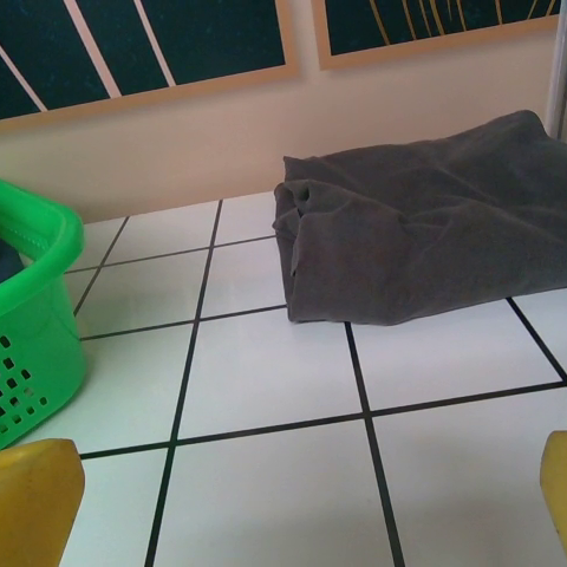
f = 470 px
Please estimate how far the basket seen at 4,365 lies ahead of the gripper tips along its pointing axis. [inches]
Approx. 4.5in
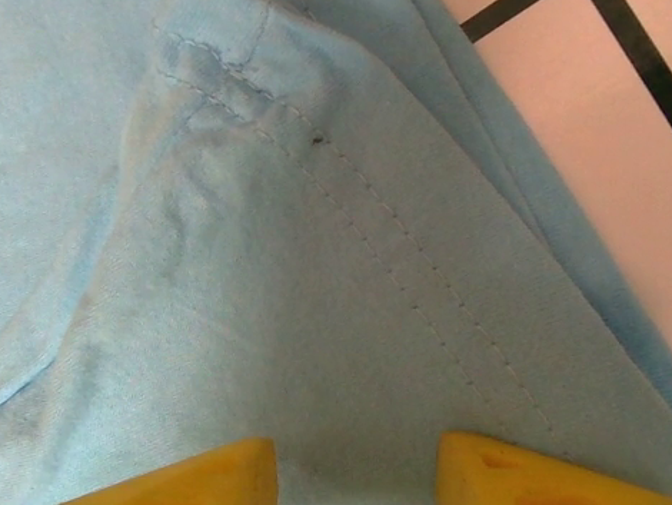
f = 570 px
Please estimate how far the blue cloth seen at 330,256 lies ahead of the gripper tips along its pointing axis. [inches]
Approx. 0.9in
